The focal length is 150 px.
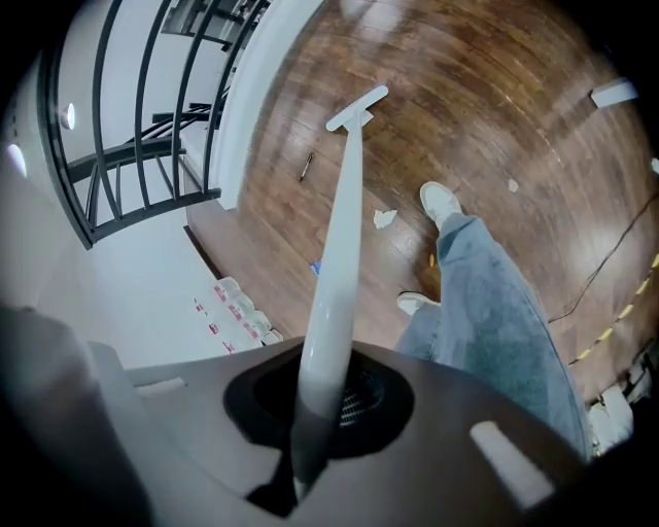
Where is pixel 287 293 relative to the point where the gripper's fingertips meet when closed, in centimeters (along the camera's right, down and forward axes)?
(-28.3, 20.5, 102.4)

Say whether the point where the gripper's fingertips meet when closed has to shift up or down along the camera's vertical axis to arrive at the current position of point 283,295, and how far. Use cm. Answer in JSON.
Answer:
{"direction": "down", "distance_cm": 23.4}

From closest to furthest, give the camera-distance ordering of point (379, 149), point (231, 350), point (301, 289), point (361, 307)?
point (379, 149) < point (361, 307) < point (301, 289) < point (231, 350)

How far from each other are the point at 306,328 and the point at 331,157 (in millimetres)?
1213

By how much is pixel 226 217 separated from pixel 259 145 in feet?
2.435

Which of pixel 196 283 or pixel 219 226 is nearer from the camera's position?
pixel 219 226

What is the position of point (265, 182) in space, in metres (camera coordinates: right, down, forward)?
(-0.341, -0.429, 0.780)

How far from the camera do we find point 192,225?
1.888 meters

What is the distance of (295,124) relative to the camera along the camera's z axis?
1.799ft

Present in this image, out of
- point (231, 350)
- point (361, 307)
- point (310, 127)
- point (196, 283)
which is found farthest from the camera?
point (196, 283)

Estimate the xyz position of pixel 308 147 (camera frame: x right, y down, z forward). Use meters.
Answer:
(-0.076, -0.477, 0.574)

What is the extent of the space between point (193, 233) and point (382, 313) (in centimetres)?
275.7

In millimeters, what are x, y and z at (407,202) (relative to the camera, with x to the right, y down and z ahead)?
(281, -200, 485)

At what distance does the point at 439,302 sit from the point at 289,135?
985 mm

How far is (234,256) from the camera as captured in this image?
1385 mm

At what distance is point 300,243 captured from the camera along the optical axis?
2.749 ft

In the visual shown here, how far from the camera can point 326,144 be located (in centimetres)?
53.2

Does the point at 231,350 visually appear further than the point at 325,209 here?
Yes

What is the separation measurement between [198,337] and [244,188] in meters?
1.630

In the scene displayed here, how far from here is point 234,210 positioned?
105.8cm

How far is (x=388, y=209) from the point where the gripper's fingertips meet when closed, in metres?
0.538

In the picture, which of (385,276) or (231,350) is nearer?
(385,276)

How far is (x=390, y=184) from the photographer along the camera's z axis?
487mm

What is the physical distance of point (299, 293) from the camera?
105.2 cm

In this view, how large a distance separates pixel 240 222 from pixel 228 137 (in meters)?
0.598

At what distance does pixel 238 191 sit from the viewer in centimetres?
94.0

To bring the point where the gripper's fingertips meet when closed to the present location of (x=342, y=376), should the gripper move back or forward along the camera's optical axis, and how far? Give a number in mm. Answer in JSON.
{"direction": "back", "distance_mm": 32}
